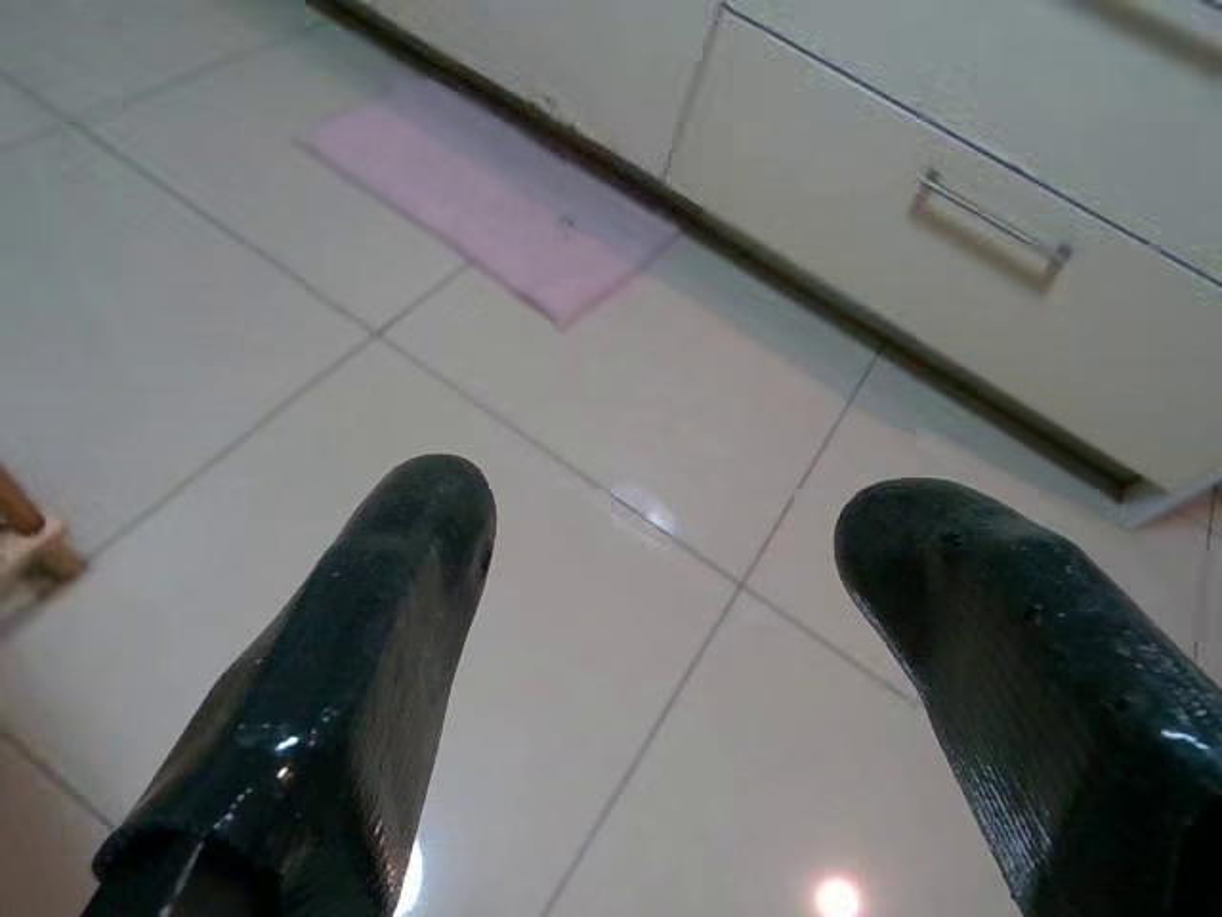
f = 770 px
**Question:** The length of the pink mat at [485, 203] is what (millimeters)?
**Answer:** 424 mm

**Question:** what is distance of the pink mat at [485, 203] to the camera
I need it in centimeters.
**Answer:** 98.2 cm

